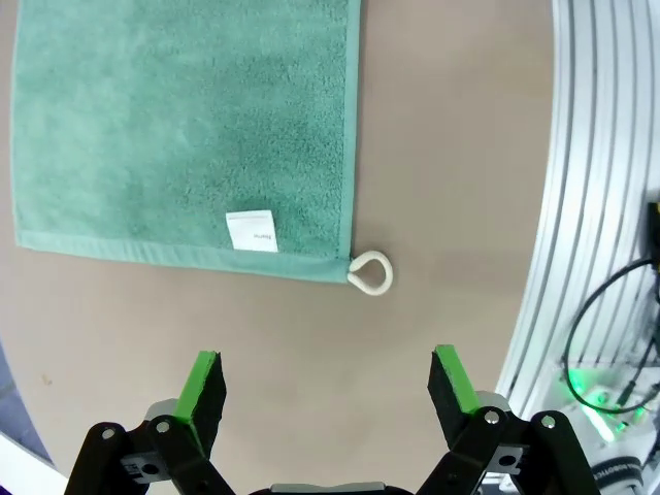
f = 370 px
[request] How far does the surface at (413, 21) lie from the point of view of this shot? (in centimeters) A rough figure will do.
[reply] 20 centimeters
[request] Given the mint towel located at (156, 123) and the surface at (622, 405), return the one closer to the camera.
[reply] the mint towel located at (156, 123)
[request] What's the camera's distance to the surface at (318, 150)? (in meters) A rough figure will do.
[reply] 0.23 meters
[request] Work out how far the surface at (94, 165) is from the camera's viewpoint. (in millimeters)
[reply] 260 millimeters
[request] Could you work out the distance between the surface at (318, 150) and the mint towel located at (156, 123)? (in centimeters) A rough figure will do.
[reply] 12 centimeters
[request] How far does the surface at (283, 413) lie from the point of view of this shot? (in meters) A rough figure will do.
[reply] 0.30 meters
